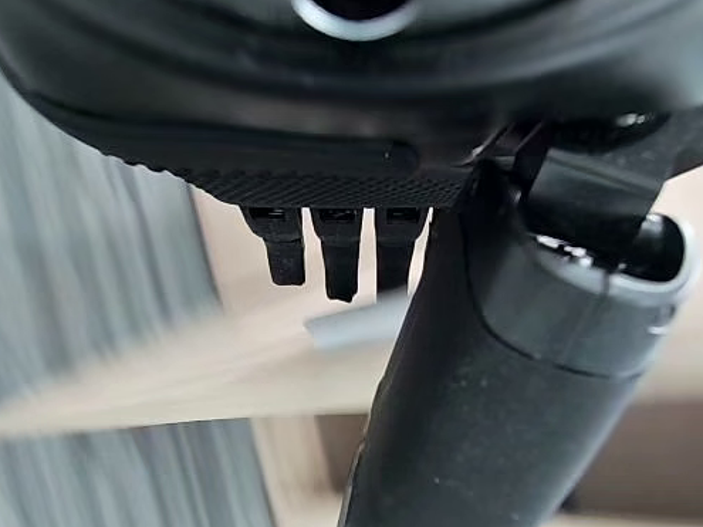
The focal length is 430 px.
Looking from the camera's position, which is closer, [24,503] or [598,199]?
[598,199]

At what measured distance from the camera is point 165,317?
2.195ft

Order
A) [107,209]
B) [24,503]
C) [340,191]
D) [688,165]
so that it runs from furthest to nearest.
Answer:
1. [107,209]
2. [24,503]
3. [340,191]
4. [688,165]

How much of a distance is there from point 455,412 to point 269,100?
0.160ft

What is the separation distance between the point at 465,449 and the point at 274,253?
10.2 centimetres

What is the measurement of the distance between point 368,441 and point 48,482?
0.601m

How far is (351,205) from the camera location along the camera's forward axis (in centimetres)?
10.0

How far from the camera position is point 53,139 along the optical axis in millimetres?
613

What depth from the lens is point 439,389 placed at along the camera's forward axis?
61 mm

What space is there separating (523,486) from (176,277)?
708mm

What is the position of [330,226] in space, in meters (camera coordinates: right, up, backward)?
(-0.006, 0.011, -0.137)

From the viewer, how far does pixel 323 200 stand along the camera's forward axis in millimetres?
97

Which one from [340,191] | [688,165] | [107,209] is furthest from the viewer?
[107,209]

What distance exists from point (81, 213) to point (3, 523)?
1.234ft

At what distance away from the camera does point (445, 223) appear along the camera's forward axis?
65mm

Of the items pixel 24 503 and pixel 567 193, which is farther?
pixel 24 503

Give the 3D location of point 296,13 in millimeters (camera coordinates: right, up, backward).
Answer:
(-6, 27, -49)

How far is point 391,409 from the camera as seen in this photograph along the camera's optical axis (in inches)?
2.67

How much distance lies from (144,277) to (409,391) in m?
0.674

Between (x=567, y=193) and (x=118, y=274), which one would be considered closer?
(x=567, y=193)

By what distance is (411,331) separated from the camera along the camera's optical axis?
65mm

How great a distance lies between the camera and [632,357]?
0.174ft

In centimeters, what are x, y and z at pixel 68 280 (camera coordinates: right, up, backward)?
(-36.3, -2.3, -58.2)
